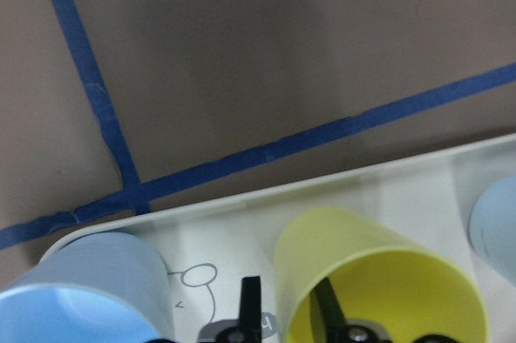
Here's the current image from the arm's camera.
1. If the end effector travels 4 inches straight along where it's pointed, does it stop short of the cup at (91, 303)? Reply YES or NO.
NO
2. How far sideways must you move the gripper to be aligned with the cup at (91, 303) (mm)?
95 millimetres left
